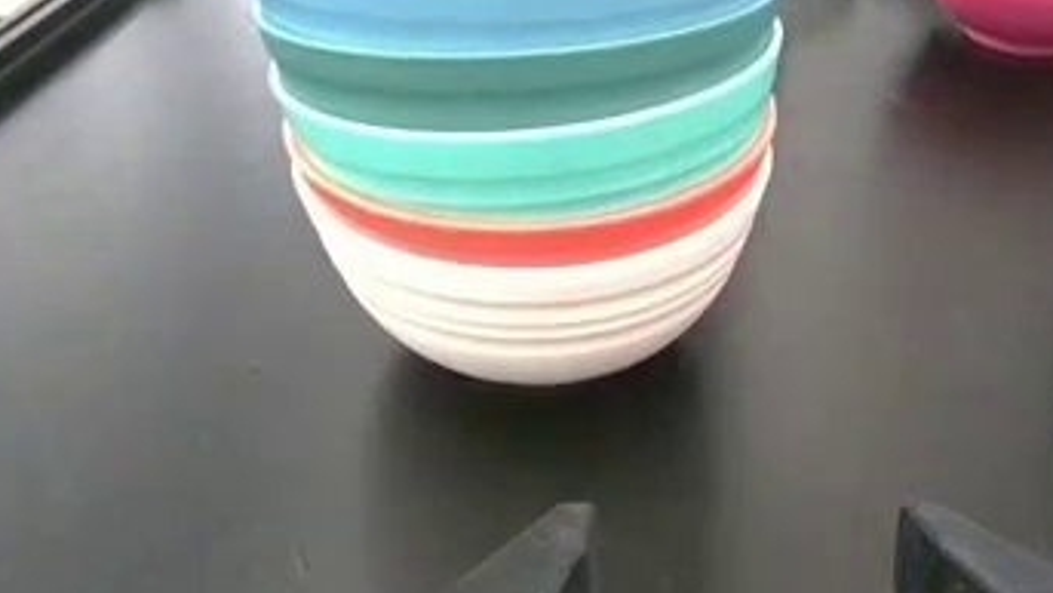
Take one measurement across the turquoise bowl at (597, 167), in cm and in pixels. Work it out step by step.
Real size ≈ 12.0 cm
Edge pixels: (311, 151), (764, 112)
Apparent size = √((764 − 311)² + (151 − 112)²) = 455 px
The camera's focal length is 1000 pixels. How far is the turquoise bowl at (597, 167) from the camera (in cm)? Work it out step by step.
Distance = focal length × real size ÷ apparent size = 1000 × 12.0 ÷ 455 = 26.4 cm
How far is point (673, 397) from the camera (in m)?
0.337
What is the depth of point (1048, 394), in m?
0.344
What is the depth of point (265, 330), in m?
0.358
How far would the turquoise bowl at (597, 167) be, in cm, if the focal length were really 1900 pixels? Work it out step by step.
Distance = focal length × real size ÷ apparent size = 1900 × 12.0 ÷ 455 = 50.1 cm
